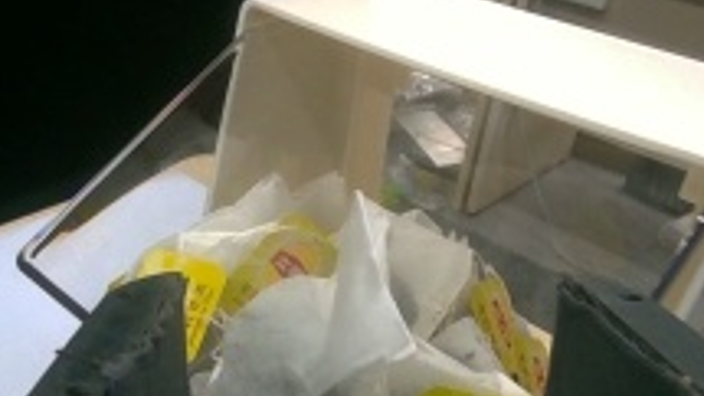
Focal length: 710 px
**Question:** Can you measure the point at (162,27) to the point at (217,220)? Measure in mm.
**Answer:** Best guess: 1077 millimeters.

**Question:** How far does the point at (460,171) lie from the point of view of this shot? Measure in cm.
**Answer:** Maybe 22.8 centimeters.

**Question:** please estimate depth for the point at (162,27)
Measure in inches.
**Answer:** About 47.0 inches.

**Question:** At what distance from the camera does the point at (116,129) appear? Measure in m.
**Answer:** I'd say 1.202 meters.

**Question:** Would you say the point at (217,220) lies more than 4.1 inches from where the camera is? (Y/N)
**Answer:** Y

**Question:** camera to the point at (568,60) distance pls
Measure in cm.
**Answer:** About 18.4 centimeters.

